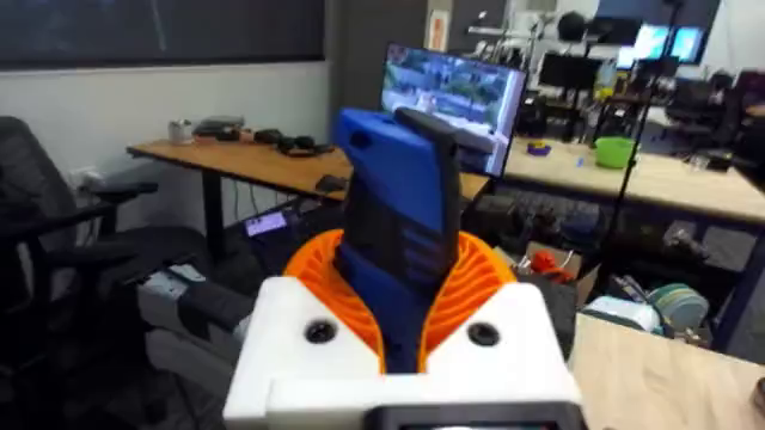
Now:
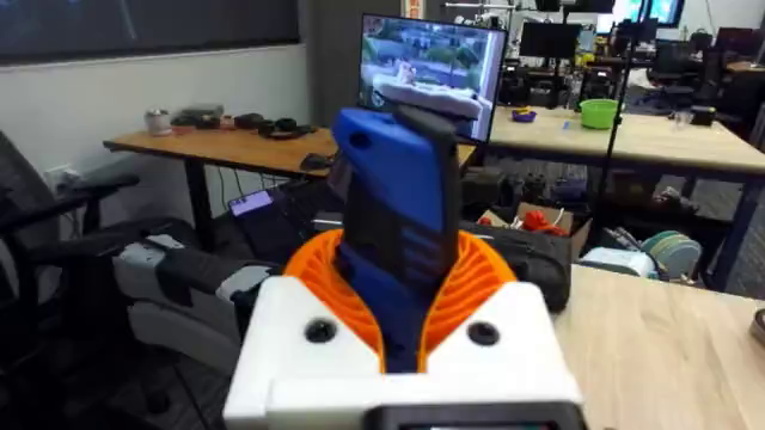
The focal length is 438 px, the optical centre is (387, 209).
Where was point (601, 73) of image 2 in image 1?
[619, 111]
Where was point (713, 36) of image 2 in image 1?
[734, 77]
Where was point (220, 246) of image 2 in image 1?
[229, 255]
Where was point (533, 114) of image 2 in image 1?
[548, 148]
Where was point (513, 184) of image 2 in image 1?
[523, 216]
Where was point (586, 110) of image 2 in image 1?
[601, 148]
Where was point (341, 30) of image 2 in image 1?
[364, 52]
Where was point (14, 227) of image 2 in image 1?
[36, 234]
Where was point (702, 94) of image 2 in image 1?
[720, 137]
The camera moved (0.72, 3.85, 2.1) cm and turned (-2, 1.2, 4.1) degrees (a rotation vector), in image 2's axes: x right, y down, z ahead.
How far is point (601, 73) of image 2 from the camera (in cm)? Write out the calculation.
Same point in image 1: (619, 111)
Lens distortion: small
With the camera's turn undone = (619, 111) rotated by (2, -1.2, -4.1) degrees = (601, 80)
Parallax in y = 80 - 73 = 7 px, too small to triangulate
Estimated depth ~ 280.9 cm
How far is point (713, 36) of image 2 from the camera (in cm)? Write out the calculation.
Same point in image 1: (734, 77)
Lens distortion: small
With the camera's turn undone = (734, 77) rotated by (2, -1.2, -4.1) degrees = (713, 38)
Parallax in y = 38 - 36 = 2 px, too small to triangulate
Estimated depth ~ 626.5 cm
